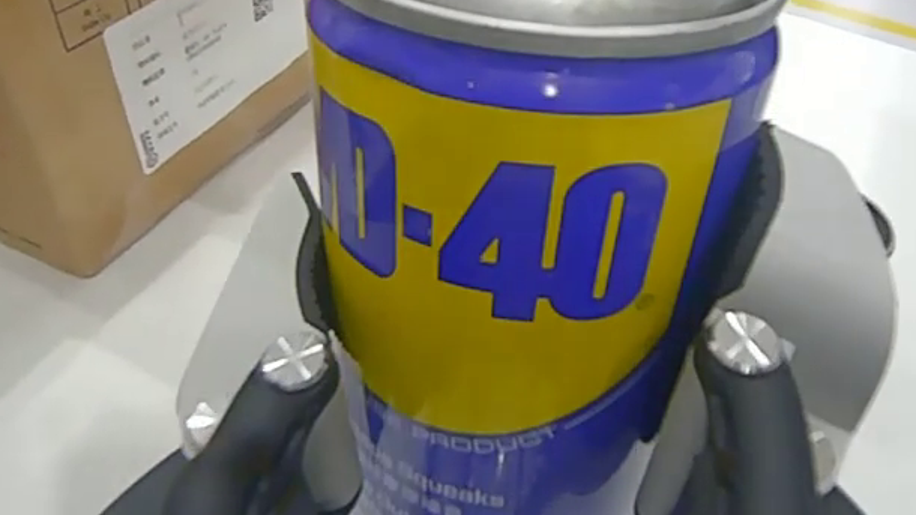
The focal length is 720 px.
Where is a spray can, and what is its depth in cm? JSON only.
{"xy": [545, 41], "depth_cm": 7.5}
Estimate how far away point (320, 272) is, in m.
0.105
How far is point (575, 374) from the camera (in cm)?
9.6
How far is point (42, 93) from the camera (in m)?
0.265
